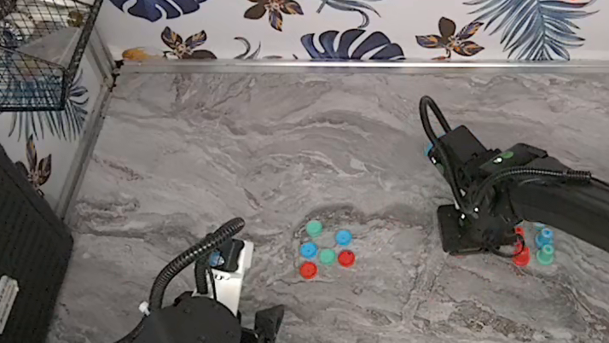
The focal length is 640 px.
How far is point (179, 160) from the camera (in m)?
1.107
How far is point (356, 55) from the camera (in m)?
1.280
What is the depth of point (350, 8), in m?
1.190
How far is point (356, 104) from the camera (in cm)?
119.0
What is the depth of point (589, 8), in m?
1.178
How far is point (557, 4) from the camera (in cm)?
117.4
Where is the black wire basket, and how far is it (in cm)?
(8, 20), 84.5 cm
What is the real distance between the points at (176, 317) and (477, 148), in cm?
42.9
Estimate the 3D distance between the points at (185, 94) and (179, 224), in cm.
29.0
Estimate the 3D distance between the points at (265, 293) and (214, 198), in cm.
19.8
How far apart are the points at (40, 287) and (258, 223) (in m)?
0.319
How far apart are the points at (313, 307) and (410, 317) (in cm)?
14.3
